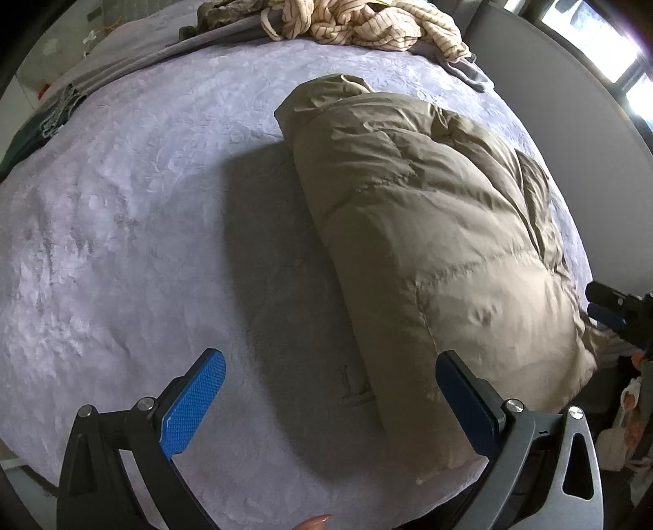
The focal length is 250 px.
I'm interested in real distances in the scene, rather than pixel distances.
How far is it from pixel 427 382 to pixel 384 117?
19.4 cm

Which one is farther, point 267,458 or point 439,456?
point 267,458

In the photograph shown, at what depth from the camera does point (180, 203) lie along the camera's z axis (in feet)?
0.736

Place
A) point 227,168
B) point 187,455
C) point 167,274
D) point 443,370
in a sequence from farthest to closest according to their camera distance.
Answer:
1. point 227,168
2. point 167,274
3. point 187,455
4. point 443,370

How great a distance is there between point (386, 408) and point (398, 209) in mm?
123

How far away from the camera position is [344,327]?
0.211 m

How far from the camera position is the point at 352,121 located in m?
0.174

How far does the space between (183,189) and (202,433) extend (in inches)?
9.61

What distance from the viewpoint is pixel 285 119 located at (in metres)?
0.214

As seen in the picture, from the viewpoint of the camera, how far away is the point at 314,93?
196 millimetres

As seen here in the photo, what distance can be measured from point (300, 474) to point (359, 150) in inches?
10.22

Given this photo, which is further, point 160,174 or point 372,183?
point 160,174

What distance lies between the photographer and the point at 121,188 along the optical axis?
0.219m

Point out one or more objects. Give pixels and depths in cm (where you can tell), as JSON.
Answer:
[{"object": "grey padded panel", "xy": [571, 102]}, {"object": "lavender bedspread", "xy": [122, 224], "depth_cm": 20.6}, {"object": "dark garment", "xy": [32, 130]}, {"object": "tan puffer jacket", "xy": [429, 228], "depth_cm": 13.8}]

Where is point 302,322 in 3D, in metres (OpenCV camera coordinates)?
(-0.023, 0.037, 0.210)

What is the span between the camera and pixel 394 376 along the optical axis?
135 mm

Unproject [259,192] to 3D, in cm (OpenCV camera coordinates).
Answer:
(-7.2, -8.9, 24.5)

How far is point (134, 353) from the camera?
17.8 centimetres
